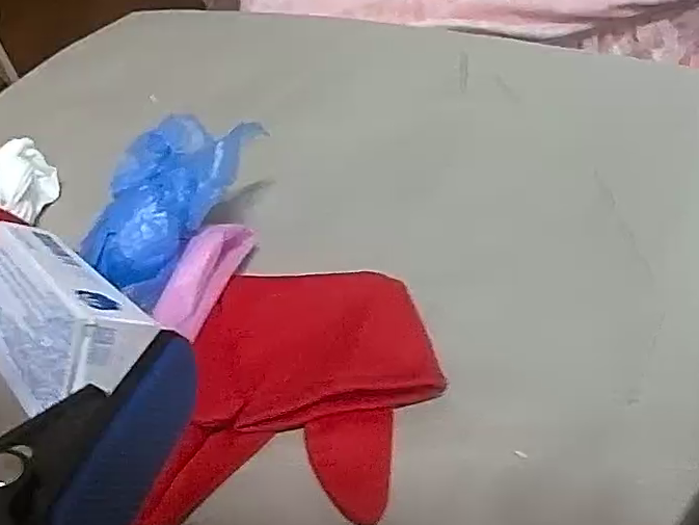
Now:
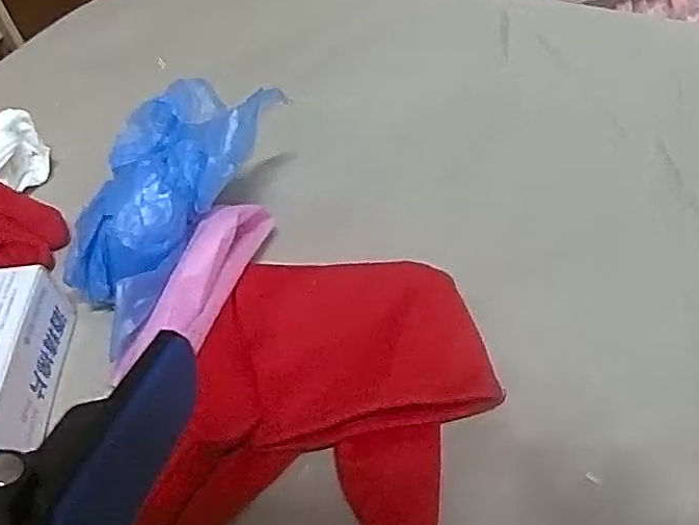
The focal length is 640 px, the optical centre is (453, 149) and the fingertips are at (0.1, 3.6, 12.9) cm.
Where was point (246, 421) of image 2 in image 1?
[231, 406]
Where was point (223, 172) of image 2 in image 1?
[211, 195]
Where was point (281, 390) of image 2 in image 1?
[260, 379]
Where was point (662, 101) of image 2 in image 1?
[604, 133]
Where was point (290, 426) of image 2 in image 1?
[266, 408]
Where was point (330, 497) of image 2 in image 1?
[300, 468]
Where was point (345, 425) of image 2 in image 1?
[312, 408]
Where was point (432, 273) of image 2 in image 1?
[388, 281]
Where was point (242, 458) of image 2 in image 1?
[227, 436]
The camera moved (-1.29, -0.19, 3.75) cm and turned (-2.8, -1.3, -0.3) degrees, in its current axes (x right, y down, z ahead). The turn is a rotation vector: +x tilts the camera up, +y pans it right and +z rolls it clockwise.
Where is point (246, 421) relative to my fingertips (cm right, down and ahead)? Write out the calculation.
In image 1: (231, 406)
Lens distortion: large, but it mostly cancels out here
With the camera's turn undone = (231, 406) rotated by (2.8, 1.3, 0.3) degrees = (250, 367)
Parallax in y = 367 - 421 = -54 px
Pixels from centre = 367 - 149 = 218 px
Depth = (focal length * move down - pixels from centre * move ahead) / parallax = (640 * (-0.19) - 218 * 3.75) / (-54) = (-121.6 - 817.5) / (-54) = -939.1 / (-54) = 17.4 cm
Right of the camera ~ -6.3 cm
Down from the camera ~ 8.2 cm
Offset = (right, down, depth) - fingertips = (-6.3, 8.2, 17.4) - (0.1, 3.6, 12.9) = (-6.4, 4.6, 4.5) cm
Between the fingers? no
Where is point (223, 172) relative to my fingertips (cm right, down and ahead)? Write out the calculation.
In image 1: (211, 195)
Lens distortion: too large to triangulate
Depth by eye ~ 22.5 cm
Right of the camera ~ -8.5 cm
Down from the camera ~ 0.8 cm
Offset = (right, down, depth) - fingertips = (-8.5, 0.8, 22.5) - (0.1, 3.6, 12.9) = (-8.6, -2.8, 9.6) cm
Between the fingers? no
